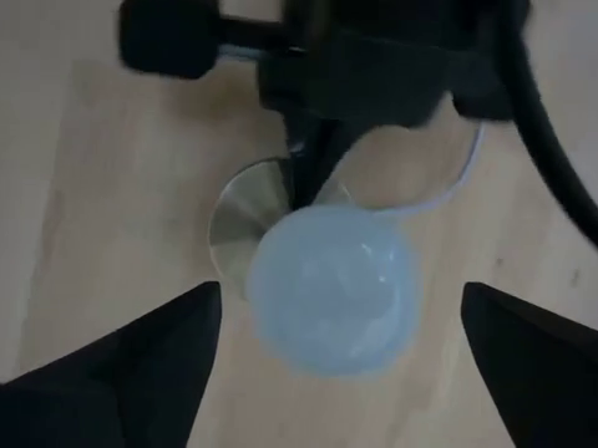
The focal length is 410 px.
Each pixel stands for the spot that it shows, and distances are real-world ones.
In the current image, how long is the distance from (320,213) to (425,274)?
178 mm

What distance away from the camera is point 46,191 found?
9.60 inches

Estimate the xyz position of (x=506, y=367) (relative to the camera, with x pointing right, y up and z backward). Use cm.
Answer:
(4.4, -3.1, -8.5)

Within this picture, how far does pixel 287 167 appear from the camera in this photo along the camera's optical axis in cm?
26.5

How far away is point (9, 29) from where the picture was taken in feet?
0.752

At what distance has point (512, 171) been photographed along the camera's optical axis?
0.974 feet

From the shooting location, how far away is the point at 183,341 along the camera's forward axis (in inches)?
3.19

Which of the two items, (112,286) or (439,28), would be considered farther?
(112,286)

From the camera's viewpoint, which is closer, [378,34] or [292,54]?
[378,34]

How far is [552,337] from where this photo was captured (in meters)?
0.072

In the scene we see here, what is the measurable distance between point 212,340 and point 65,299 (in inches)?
7.90

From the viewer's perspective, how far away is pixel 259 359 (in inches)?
11.11

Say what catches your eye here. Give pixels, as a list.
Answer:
- bulb (330, 286)

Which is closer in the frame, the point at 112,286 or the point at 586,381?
the point at 586,381

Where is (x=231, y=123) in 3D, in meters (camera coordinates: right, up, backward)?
(-0.043, 0.064, -0.258)

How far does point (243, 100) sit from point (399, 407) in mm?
251

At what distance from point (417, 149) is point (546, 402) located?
0.228 meters

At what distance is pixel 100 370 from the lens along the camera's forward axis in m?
0.061
